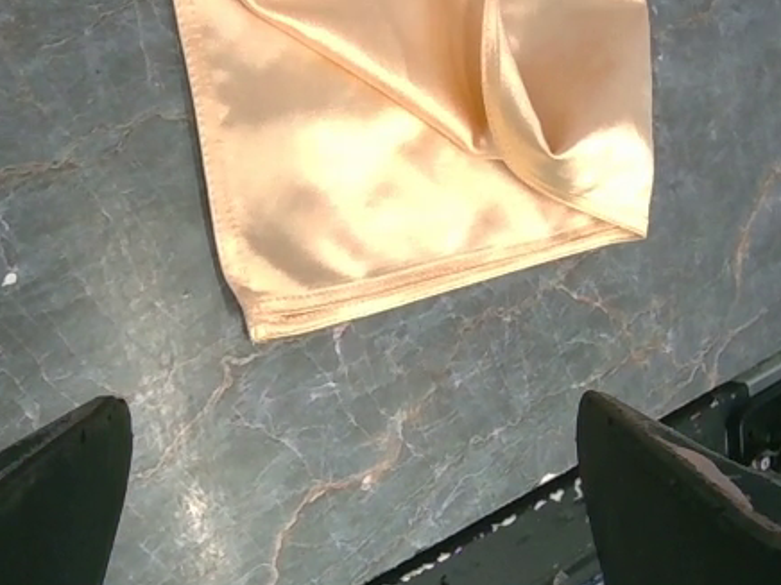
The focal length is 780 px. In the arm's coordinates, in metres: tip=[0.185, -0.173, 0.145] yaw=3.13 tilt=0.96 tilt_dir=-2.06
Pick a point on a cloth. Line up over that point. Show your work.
Cloth: at (412, 15)
Where the gripper would land: (132, 346)
Error right in the picture ≈ 0.114 m
Error up in the picture ≈ 0.126 m
Picture right, in the arm's axes = (cos(yaw), sin(yaw)) = (cos(3.13), sin(3.13)) = (-1.000, 0.012)
Picture up, in the arm's axes = (-sin(yaw), cos(yaw)) = (-0.012, -1.000)
Move = error right · picture right + error up · picture up = 0.114 · (-1.000, 0.012) + 0.126 · (-0.012, -1.000) = (-0.116, -0.125) m
Target = tip + move = (0.185, -0.173) + (-0.116, -0.125) = (0.069, -0.298) m
Distance to move = √((-0.116)² + (-0.125)²) = 0.171 m
Lined up before moving (within 0.02 m)? 0.171 ≥ 0.02, so no
